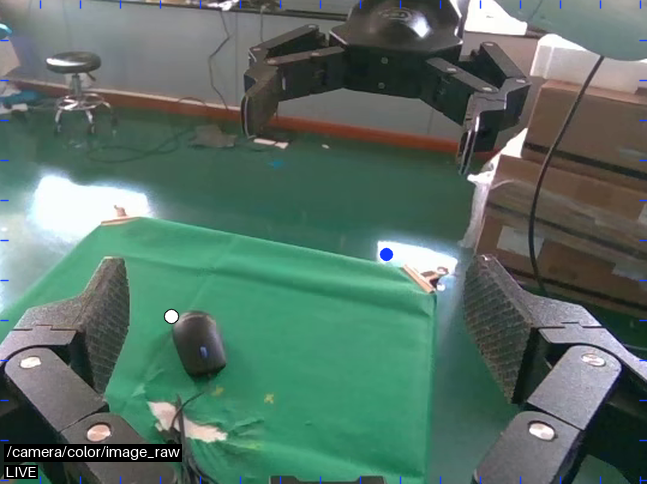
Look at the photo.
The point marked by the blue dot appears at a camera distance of 88 inches.
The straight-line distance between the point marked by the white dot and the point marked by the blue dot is 63 inches.
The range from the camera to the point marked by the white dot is 29 inches.
